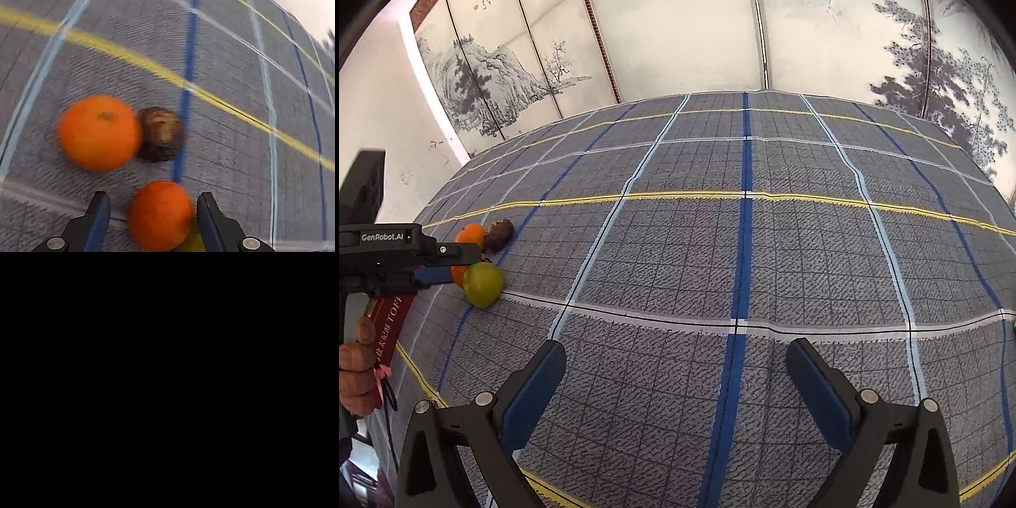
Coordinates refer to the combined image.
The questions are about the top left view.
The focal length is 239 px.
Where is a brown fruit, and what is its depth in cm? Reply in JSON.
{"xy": [161, 134], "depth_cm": 13.6}
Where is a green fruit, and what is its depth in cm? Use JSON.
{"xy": [192, 251], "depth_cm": 11.6}
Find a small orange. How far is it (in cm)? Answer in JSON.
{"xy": [161, 215], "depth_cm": 10.5}
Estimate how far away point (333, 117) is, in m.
0.322
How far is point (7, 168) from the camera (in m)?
0.112
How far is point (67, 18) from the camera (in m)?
0.161
